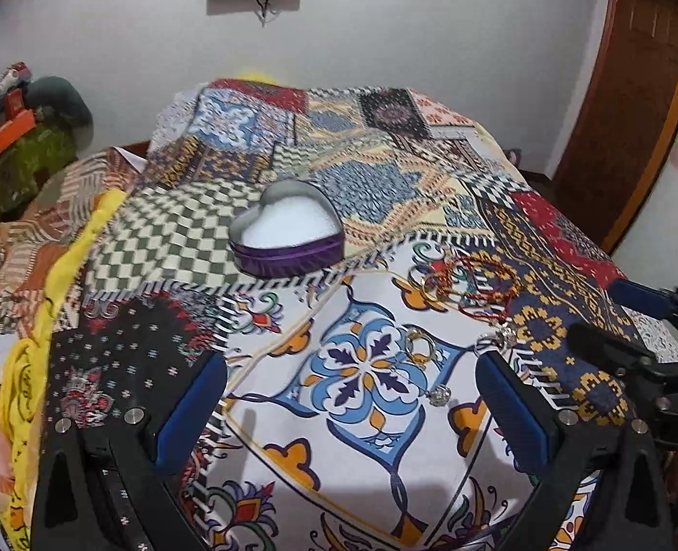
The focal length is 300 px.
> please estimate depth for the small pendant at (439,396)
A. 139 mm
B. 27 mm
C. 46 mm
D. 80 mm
A.
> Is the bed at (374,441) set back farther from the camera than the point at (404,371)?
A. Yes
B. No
B.
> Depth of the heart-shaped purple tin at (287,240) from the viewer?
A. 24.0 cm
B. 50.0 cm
A.
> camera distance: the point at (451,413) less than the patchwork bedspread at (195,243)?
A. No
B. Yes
B.
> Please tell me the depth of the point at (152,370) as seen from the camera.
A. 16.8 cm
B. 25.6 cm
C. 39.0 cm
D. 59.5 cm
A.
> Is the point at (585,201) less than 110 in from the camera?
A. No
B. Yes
B.
